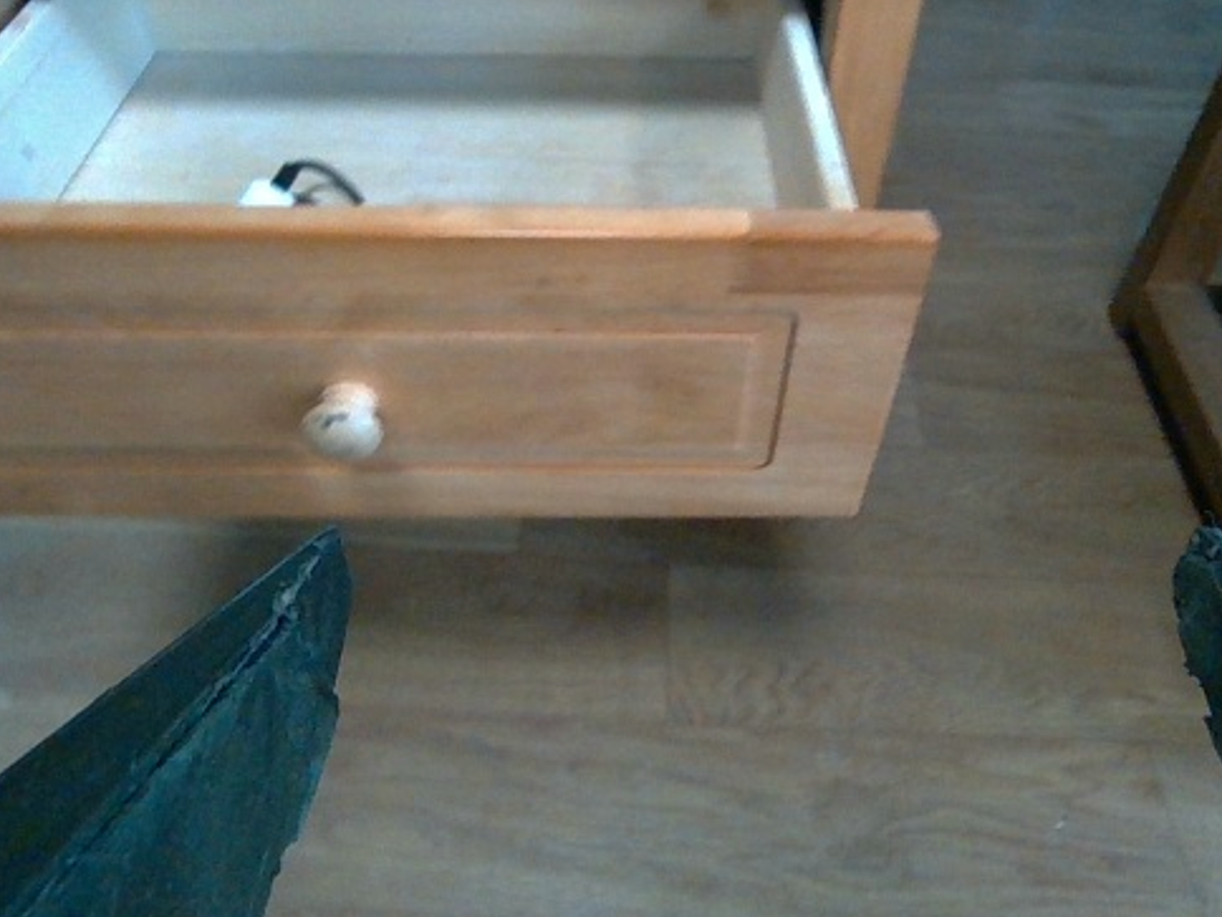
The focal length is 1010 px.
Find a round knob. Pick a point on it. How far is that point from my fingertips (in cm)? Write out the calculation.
Where the fingertips would meet: pixel (738, 551), depth ~ 10.0 cm
Round knob: pixel (344, 428), depth ~ 31.6 cm
Forward = object depth - fingertip depth = 31.6 - 10.0 = 21.6 cm
Right of the fingertips ~ -10.7 cm
Down from the fingertips ~ 1.0 cm
Distance = sqrt(forward**2 + right**2 + down**2) = sqrt(21.6**2 + (-10.7)**2 + 1.0**2) = 24.1 cm
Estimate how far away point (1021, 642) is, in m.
0.639
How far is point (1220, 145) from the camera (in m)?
0.702
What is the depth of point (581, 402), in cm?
33.9
